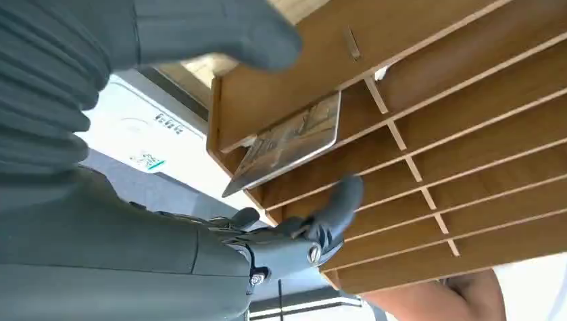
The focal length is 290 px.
<question>What is the direct line distance between point column 485, row 182 and the card at column 288, row 141? Report lengths in centimeters. Format: JSON</question>
<answer>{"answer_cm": 13.1}</answer>
<question>Is point column 489, row 183 or is the card at column 288, row 141 the farther one from the camera? Format: JSON</question>
<answer>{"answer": "point column 489, row 183"}</answer>
<question>In this image, is point column 340, row 153 over 9cm away from the camera? Format: JSON</question>
<answer>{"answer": true}</answer>
<question>How much more distant from the viewpoint is point column 485, row 182 than point column 441, row 21? Report lengths in centimeters. Format: JSON</question>
<answer>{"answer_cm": 5.0}</answer>
<question>Depth of point column 517, row 290 minus depth of point column 111, row 96? Report lengths in centimeters. Format: JSON</question>
<answer>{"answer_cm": 35.7}</answer>
<question>Say how far point column 340, row 153 is from point column 441, row 21. Report lengths in centimeters. Format: JSON</question>
<answer>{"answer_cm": 8.9}</answer>
<question>What's the z-distance of point column 505, row 15 from the camera? Report lengths in centimeters. Format: JSON</question>
<answer>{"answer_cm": 13.6}</answer>
